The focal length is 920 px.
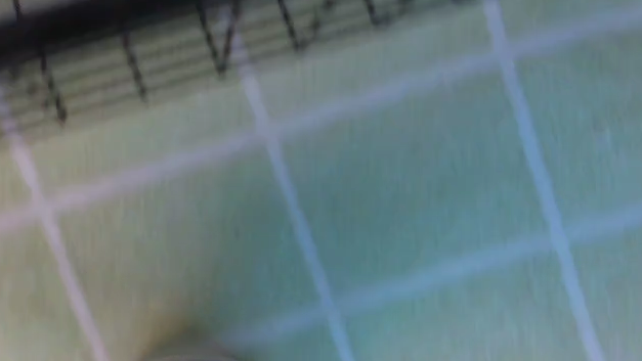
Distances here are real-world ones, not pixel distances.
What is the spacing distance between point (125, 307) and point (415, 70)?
0.078 meters

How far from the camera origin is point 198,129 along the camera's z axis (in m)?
0.190

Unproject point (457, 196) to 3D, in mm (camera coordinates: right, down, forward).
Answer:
(28, 4, 199)

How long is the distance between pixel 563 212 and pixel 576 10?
4.2cm

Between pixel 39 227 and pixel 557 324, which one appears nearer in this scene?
pixel 39 227

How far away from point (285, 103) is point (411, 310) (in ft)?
0.167

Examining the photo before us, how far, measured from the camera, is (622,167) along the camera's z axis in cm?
20.7

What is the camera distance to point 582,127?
0.206 meters

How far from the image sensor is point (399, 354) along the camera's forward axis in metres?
0.196

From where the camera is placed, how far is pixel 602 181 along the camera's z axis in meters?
0.206

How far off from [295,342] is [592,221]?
6.9 centimetres

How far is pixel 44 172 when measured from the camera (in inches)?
7.21

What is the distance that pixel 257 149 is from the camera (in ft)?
0.629

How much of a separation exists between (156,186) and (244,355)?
0.130 ft

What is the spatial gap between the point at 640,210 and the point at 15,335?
0.442 ft

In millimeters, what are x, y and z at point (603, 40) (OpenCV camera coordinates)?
(59, -29, 207)

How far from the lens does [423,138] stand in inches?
7.80

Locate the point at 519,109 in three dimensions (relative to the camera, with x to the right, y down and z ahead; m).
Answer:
(0.041, -0.015, 0.203)

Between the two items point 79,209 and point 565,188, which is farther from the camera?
point 565,188

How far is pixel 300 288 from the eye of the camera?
193mm

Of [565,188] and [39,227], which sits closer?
[39,227]
